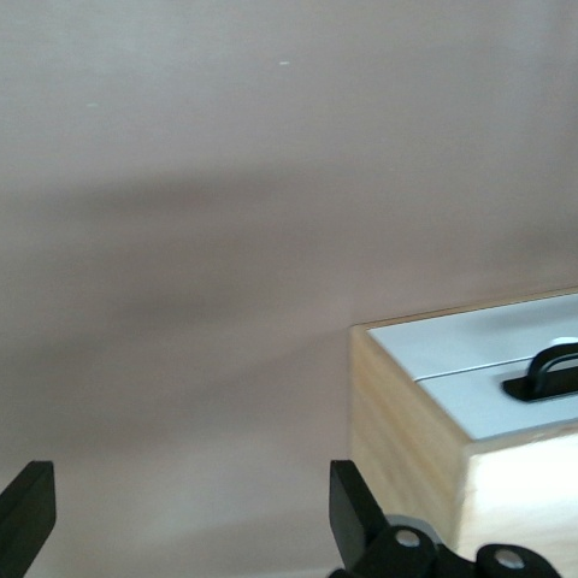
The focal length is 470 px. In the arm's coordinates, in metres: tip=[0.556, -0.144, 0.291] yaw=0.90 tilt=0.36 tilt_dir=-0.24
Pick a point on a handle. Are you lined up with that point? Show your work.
Handle: at (541, 384)
Spot straight below the gripper: (161, 238)
Gap right in the picture ~ 0.284 m
Gap up in the picture ~ -0.092 m
Picture right, in the arm's axes = (cos(yaw), sin(yaw)) = (cos(0.90), sin(0.90)) = (0.622, 0.783)
Picture up, in the arm's axes = (-sin(yaw), cos(yaw)) = (-0.783, 0.622)
Move = gap right * picture right + gap up * picture up = 0.284 * (0.622, 0.783) + (-0.092) * (-0.783, 0.622) = (0.249, 0.165) m
Goal = tip + move = (0.556, -0.144) + (0.249, 0.165) = (0.805, 0.021) m
Distance to move = sqrt(0.249**2 + 0.165**2) = 0.299 m
Lined up (within 0.02 m)? 0.299 >= 0.02, so no
